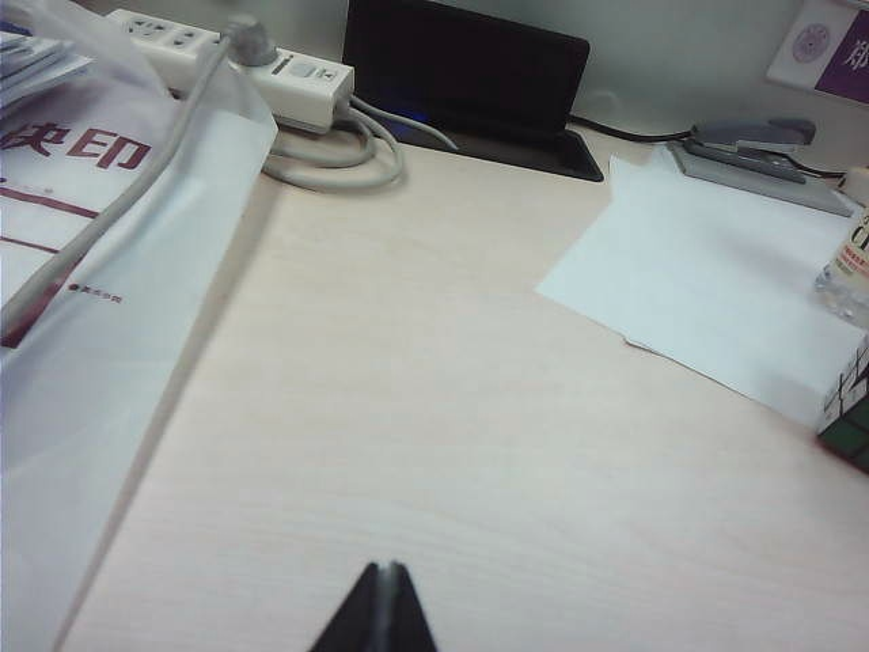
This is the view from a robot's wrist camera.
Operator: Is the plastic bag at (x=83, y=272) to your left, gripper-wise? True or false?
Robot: true
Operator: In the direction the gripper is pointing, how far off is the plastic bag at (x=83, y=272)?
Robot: about 7.2 in
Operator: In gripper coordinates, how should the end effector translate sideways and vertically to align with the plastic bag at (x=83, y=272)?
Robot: left: 6.0 in, down: 1.2 in
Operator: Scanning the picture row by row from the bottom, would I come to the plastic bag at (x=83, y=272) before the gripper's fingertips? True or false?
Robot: false
